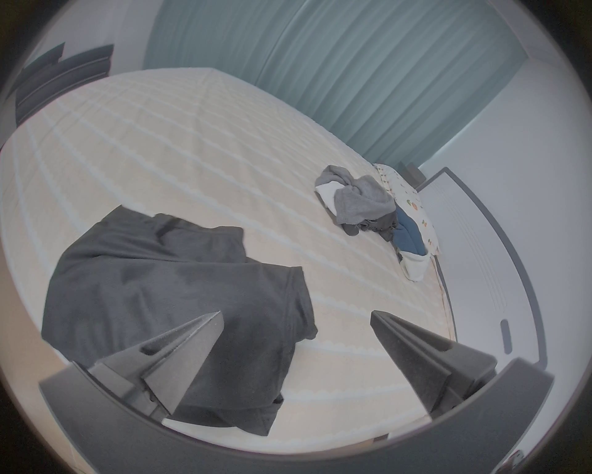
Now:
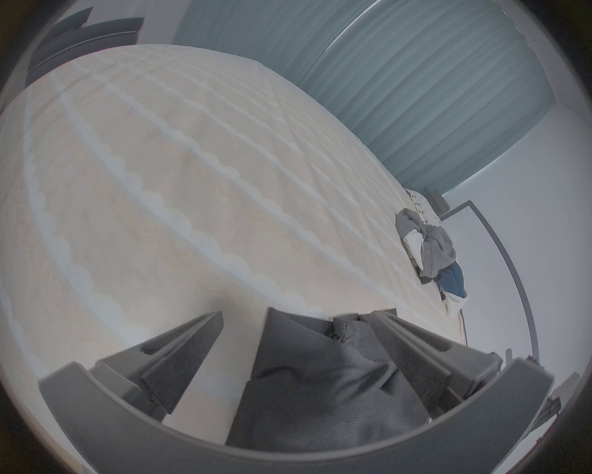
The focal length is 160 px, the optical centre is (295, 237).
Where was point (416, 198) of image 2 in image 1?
[383, 170]
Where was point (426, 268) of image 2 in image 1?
[339, 212]
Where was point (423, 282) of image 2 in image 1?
[349, 233]
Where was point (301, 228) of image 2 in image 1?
[162, 174]
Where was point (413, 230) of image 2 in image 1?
[332, 182]
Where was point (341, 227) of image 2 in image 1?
[206, 173]
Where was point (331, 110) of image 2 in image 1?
[290, 101]
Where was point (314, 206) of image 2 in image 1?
[183, 162]
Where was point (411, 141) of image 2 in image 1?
[374, 117]
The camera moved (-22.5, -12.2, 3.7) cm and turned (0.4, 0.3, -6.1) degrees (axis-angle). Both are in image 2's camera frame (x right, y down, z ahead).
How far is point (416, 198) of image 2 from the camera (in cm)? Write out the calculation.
In image 1: (383, 170)
Lens distortion: too large to triangulate
Depth by eye ≈ 102.4 cm
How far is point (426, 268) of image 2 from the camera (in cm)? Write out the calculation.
In image 1: (339, 212)
Lens distortion: too large to triangulate
Depth by eye ≈ 33.5 cm
